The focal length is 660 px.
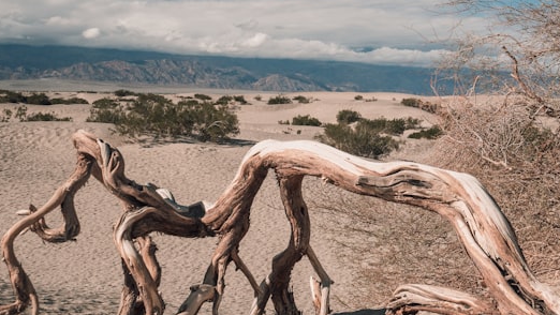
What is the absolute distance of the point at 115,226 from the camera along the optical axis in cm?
563

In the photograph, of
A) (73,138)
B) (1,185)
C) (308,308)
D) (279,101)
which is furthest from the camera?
(279,101)

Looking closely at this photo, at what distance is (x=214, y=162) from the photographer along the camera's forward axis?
1977 cm

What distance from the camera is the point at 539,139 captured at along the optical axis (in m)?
6.97

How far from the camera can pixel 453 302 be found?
4.44 meters

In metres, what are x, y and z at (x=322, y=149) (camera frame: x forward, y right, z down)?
(5.15, 0.34, -0.06)

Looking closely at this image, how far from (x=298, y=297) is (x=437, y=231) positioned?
351 cm

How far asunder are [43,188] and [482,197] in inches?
577

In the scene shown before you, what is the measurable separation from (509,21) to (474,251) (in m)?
4.25

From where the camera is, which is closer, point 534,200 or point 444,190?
point 444,190

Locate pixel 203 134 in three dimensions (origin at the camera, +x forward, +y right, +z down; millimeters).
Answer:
(22904, -2541, -791)

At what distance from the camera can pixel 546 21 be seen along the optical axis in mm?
7419

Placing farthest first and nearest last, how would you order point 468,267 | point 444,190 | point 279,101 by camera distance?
point 279,101
point 468,267
point 444,190

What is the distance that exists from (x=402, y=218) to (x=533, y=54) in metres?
2.52

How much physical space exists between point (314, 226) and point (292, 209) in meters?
8.09

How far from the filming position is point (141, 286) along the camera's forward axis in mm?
5295

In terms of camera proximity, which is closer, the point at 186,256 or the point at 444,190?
the point at 444,190

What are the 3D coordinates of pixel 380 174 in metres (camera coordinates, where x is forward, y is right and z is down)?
(4.70, 0.73, 0.12)

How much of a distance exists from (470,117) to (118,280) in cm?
673

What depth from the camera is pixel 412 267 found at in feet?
24.1

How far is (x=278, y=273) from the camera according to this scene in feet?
19.9

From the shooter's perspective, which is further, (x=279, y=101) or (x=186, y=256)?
(x=279, y=101)

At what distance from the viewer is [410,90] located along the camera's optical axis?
20.4 ft
